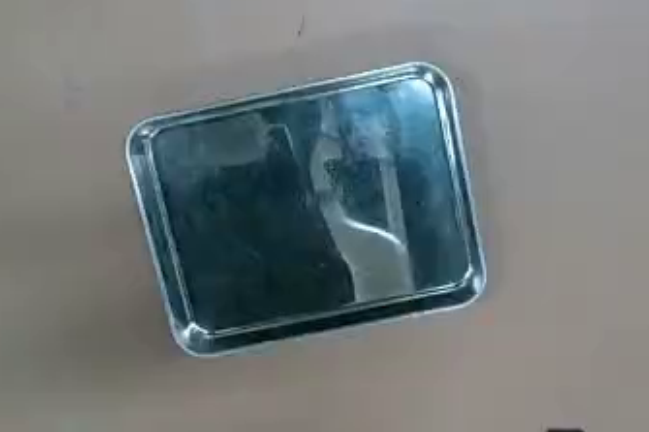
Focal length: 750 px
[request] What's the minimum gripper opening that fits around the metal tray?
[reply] 0.269m.
